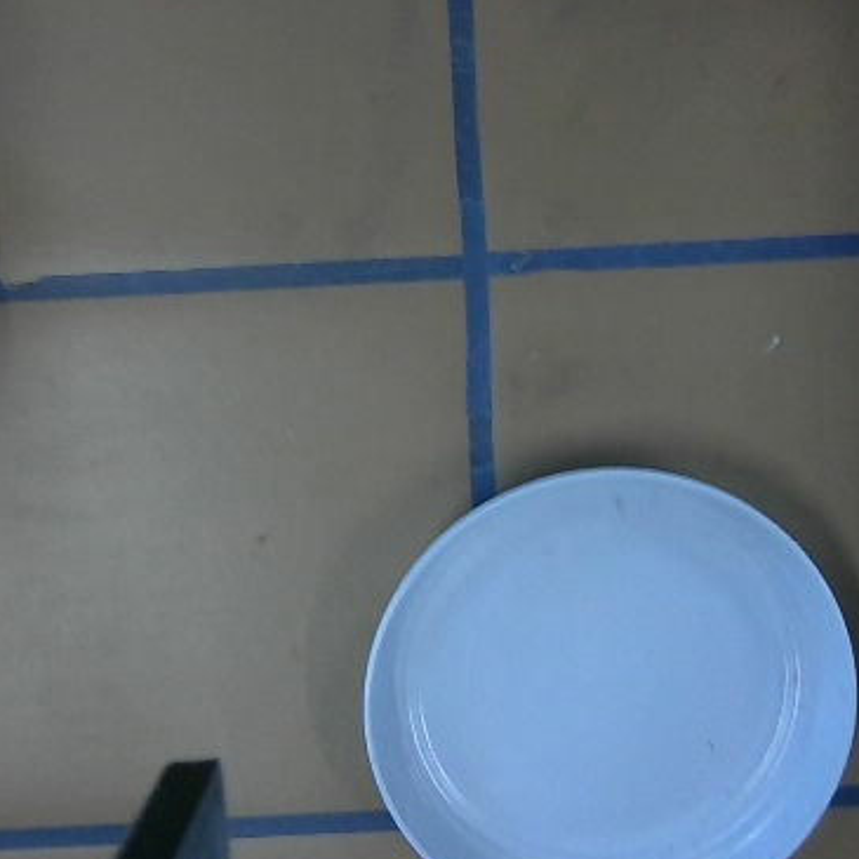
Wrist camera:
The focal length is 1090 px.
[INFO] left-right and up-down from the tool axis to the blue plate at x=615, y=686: 4.9 cm right, 10.3 cm down
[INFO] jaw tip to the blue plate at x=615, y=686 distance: 31.7 cm
